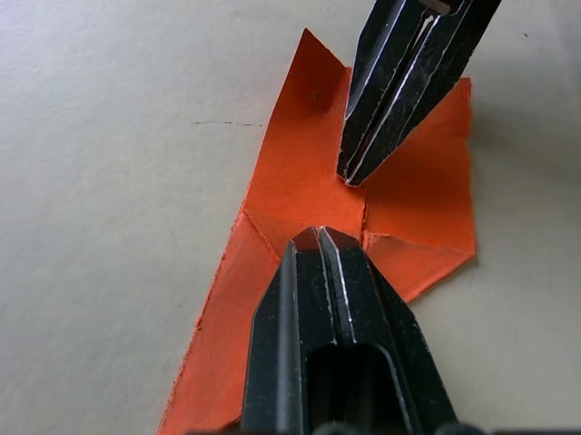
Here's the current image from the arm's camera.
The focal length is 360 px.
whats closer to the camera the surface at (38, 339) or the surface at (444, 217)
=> surface at (38, 339)
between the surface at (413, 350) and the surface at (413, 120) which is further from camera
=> surface at (413, 120)
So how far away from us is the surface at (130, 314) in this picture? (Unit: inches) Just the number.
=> 3
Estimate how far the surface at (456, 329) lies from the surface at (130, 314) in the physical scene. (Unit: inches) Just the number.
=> 3
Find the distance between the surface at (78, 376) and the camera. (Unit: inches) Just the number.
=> 3
